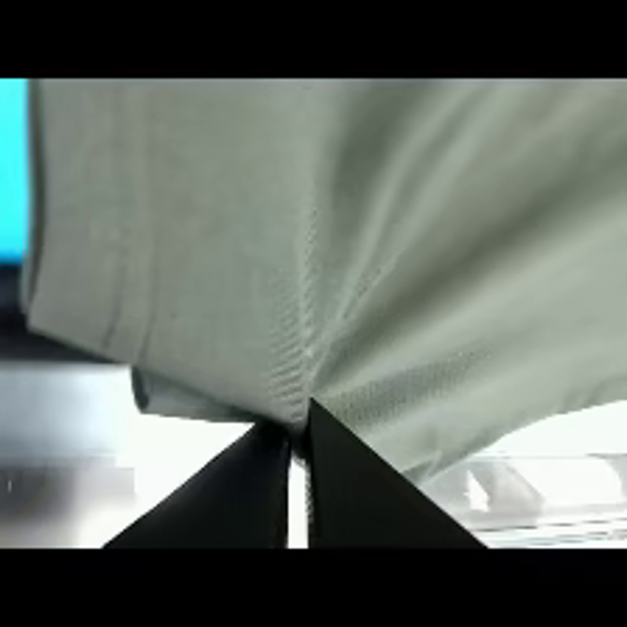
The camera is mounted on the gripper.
### If I'm looking through this camera, how far away is the surface at x=20, y=505? A rough figure will do. Say it as you would aloud.
Twenty-three centimetres

### If I'm looking through this camera, how far away is the surface at x=79, y=488? A rough figure will do. Say it as you would aloud.
Twenty-four centimetres

### If I'm looking through this camera, how far away is the surface at x=177, y=440? A rough figure will do. Say it as you would aloud.
Twenty-four centimetres

### If I'm looking through this camera, how far away is the surface at x=29, y=398? A rough figure will do. Say it as you would aloud.
Twenty-one centimetres

